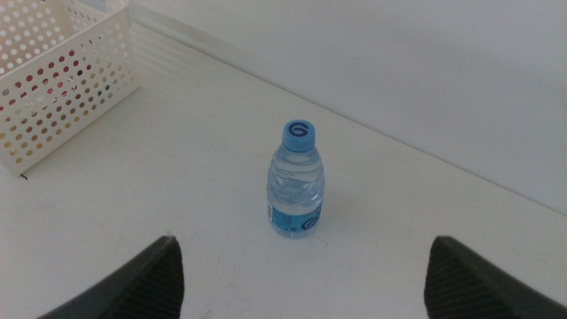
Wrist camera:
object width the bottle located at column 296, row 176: 6.2 cm
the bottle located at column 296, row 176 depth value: 40.4 cm
